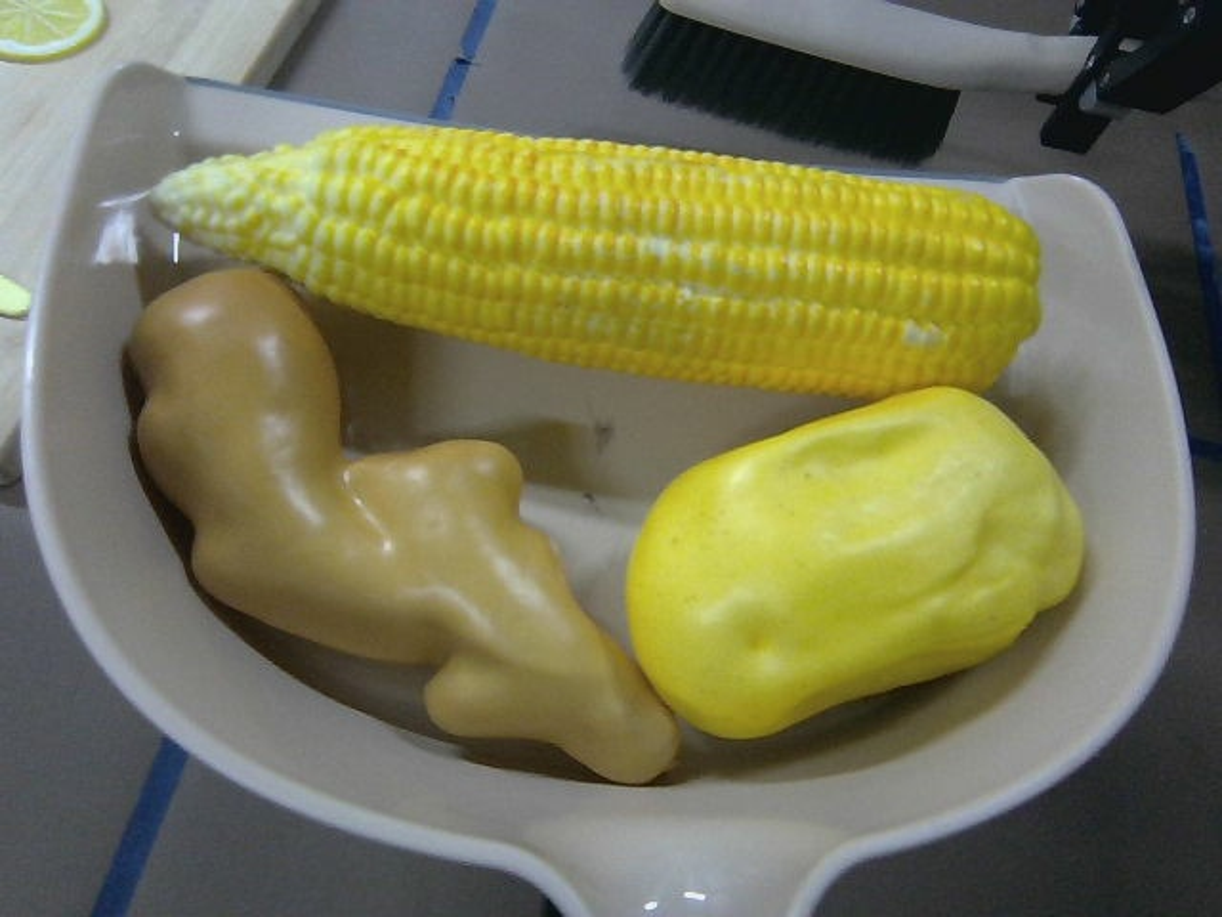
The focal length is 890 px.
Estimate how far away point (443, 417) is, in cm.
21.0
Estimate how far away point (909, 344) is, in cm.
18.2
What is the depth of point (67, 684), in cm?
29.1
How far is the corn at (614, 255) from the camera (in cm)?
18.2
